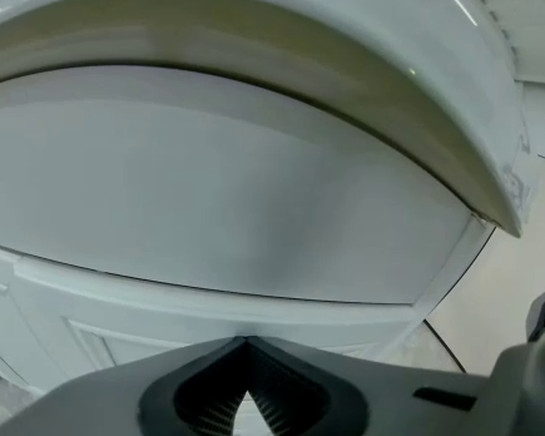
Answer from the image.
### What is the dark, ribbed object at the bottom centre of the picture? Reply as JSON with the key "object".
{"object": "gripper"}

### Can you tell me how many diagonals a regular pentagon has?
A regular pentagon has five diagonals.

### From this vantage point, how far off is the point near column 182, row 214?
8.4 cm

### Which sits closer to the camera, point column 415, row 263 or point column 147, row 264, in this frame?
point column 147, row 264

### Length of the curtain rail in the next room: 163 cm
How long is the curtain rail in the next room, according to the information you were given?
The curtain rail in the next room is 163 cm long.

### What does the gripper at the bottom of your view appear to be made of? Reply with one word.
Plastic

### In this picture, how far from the camera is point column 107, row 252?
8.3 cm

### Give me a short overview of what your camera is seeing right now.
I'm looking closely at pale, white cabinetry with a large smooth panel under a glossy, overhanging edge, all strongly curved by the wide-angle lens. Panelled white fronts appear lower down, with a pale floor at the right. My grey and black gripper sits at the bottom of the view.

